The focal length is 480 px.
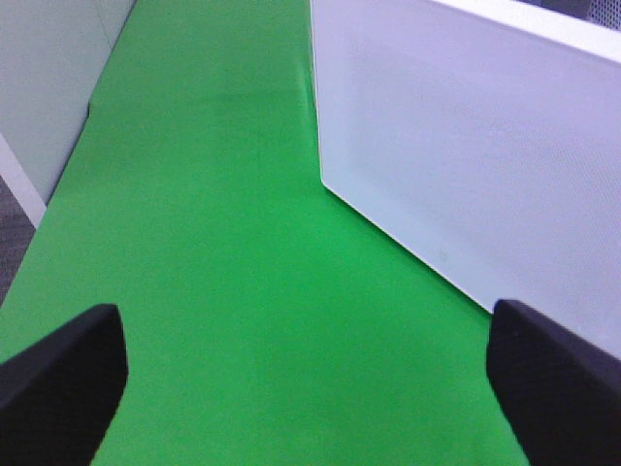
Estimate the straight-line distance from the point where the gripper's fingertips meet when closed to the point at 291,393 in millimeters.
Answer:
306

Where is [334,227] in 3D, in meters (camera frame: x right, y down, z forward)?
(0.029, 0.018, 0.539)

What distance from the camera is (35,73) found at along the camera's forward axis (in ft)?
2.082

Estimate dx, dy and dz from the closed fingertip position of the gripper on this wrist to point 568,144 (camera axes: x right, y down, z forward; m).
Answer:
(0.160, -0.073, 0.177)

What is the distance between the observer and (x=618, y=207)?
0.290m

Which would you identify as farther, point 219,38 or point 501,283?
point 219,38

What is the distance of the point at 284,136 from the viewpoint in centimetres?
67.7

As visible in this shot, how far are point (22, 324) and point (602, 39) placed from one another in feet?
1.744

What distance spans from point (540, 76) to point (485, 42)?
0.043 metres

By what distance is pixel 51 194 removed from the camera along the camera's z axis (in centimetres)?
64.3

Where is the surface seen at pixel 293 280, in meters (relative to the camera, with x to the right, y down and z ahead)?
(-0.016, 0.070, 0.490)

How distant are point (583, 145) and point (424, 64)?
0.127 meters

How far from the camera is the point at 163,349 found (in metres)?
0.443

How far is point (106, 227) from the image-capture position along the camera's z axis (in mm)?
569

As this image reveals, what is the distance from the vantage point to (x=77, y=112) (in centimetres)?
73.9

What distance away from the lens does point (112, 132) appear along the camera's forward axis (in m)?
0.718

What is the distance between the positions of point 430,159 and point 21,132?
0.491m

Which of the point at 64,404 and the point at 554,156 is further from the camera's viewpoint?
the point at 554,156

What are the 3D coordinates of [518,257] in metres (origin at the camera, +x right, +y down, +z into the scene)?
(0.164, 0.036, 0.376)

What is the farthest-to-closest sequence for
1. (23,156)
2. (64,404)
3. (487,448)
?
(23,156) → (487,448) → (64,404)

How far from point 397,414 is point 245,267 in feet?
0.694

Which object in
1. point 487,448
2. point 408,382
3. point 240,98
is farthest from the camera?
point 240,98

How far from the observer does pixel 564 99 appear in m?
0.287

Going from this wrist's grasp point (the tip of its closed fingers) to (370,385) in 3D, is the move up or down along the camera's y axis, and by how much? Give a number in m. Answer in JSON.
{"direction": "down", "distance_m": 0.113}

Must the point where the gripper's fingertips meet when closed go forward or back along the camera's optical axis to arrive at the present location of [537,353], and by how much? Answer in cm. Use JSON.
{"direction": "back", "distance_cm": 2.2}

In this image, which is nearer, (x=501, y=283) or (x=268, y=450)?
(x=268, y=450)

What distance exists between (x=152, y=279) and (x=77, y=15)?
525mm
